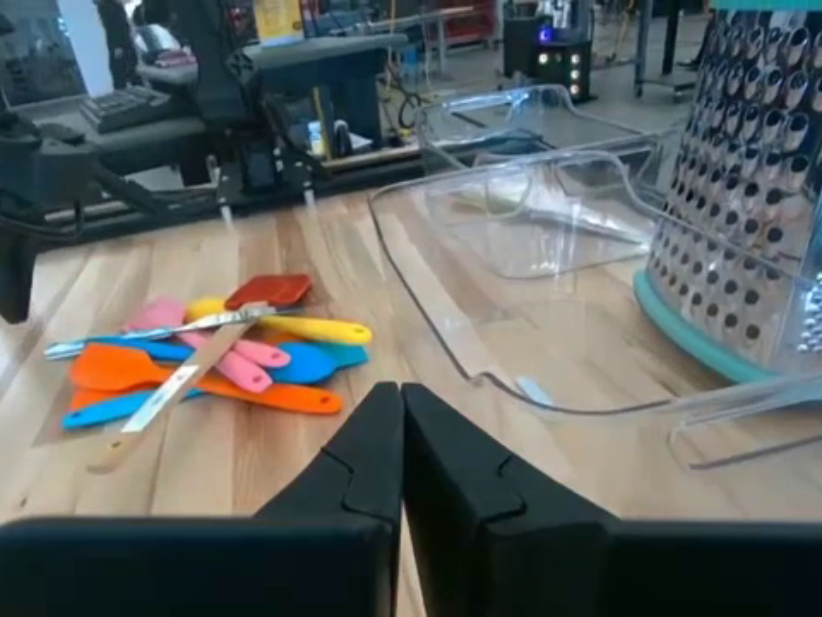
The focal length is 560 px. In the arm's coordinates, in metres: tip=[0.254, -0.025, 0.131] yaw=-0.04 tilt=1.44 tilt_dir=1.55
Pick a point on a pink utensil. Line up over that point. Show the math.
Pink utensil: at (163, 314)
Going straight down, the gripper lands: below the image
Gap right in the image: about -0.190 m
Gap up in the image: about 0.326 m
Image right, in the arm's axes = (cos(yaw), sin(yaw)) = (cos(-0.04), sin(-0.04)) = (0.999, -0.040)
Image up, in the arm's axes = (-sin(yaw), cos(yaw)) = (0.040, 0.999)
Move = gap right * image right + gap up * image up = -0.190 * (0.999, -0.040) + 0.326 * (0.040, 0.999) = (-0.177, 0.333) m
Goal = tip + move = (0.254, -0.025) + (-0.177, 0.333) = (0.077, 0.308) m
Distance to move = sqrt((-0.177)^2 + 0.333^2) = 0.377 m
Lined up before moving (within 0.02 m)? 0.377 >= 0.02, so no
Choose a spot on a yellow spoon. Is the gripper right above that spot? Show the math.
Yellow spoon: at (326, 331)
Going straight down, the gripper lands: below the image
Gap right in the image: about -0.046 m
Gap up in the image: about 0.252 m
Image right, in the arm's axes = (cos(yaw), sin(yaw)) = (cos(-0.04), sin(-0.04)) = (0.999, -0.040)
Image up, in the arm's axes = (-sin(yaw), cos(yaw)) = (0.040, 0.999)
Move = gap right * image right + gap up * image up = -0.046 * (0.999, -0.040) + 0.252 * (0.040, 0.999) = (-0.036, 0.254) m
Goal = tip + move = (0.254, -0.025) + (-0.036, 0.254) = (0.218, 0.229) m
Distance to move = sqrt((-0.036)^2 + 0.254^2) = 0.257 m
Lined up (within 0.02 m)? 0.257 >= 0.02, so no
